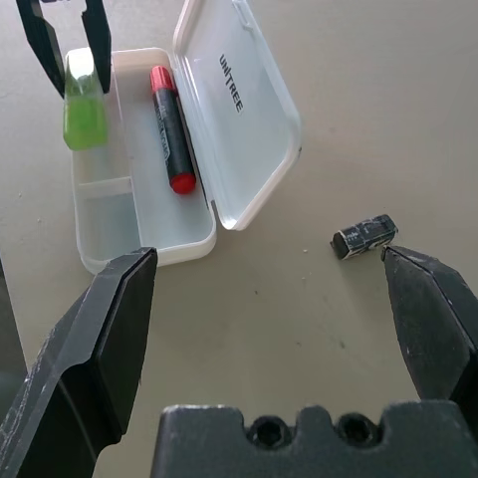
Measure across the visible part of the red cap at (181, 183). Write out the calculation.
Physical span: about 1.7 cm
Endpoints: (170, 183), (195, 183)
Span in pixels = 195 - 170 = 25 px
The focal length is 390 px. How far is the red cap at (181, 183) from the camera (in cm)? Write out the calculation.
Distance from the camera = focal length * physical span / span in pixels = 390 * 1.7 / 25 = 26.5 cm
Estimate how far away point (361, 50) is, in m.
0.373
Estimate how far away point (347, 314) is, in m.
0.243
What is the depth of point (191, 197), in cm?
27.4
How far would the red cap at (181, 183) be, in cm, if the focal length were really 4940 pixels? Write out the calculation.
Distance from the camera = focal length * physical span / span in pixels = 4940 * 1.7 / 25 = 335.9 cm
